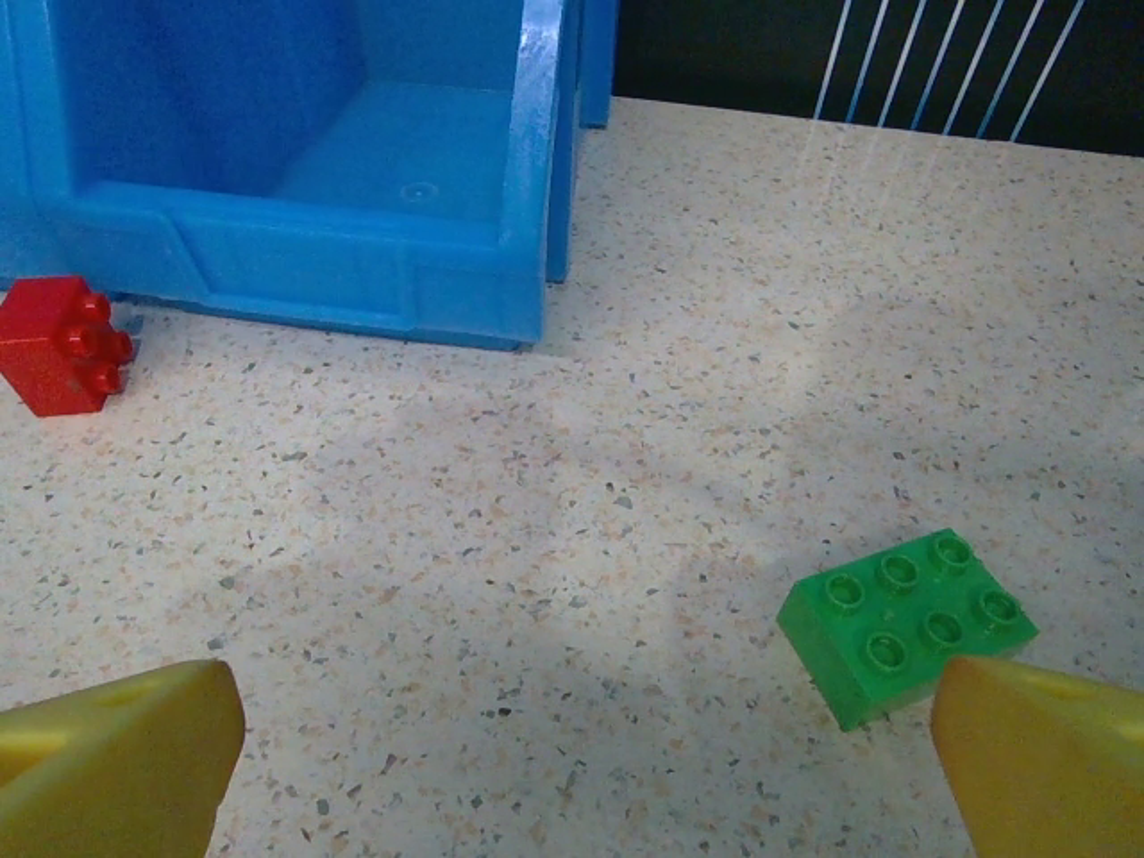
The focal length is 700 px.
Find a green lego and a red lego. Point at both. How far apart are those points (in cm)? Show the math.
Green lego: pixel (876, 624), depth ≈ 16.2 cm
Red lego: pixel (61, 347), depth ≈ 20.6 cm
Difference in the image plane ≈ 23.4 cm
Depth difference = 20.6 - 16.2 = 4.4 cm
Distance = sqrt(difference in the image plane^2 + depth difference^2) = sqrt(23.4^2 + 4.4^2) = 23.8 cm
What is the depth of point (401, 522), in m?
0.200
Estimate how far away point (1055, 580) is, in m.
0.193
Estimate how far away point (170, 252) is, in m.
0.213
